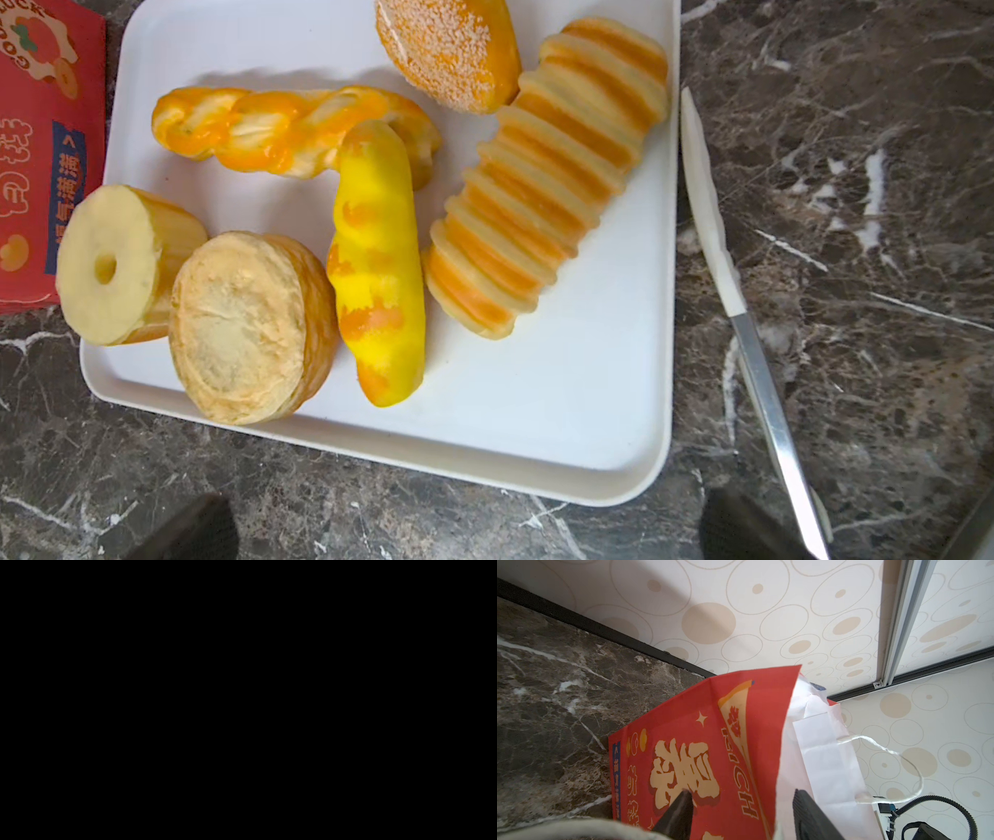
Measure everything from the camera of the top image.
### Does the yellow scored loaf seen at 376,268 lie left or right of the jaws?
left

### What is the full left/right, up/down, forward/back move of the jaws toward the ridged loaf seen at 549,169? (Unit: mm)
right 37 mm, up 18 mm and forward 137 mm

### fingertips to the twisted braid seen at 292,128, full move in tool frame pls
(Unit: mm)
left 96 mm, up 17 mm and forward 209 mm

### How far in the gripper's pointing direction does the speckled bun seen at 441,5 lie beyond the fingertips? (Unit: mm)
178 mm

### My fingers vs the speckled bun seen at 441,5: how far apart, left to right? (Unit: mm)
left 10 mm

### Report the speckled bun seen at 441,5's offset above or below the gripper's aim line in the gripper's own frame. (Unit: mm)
up 77 mm

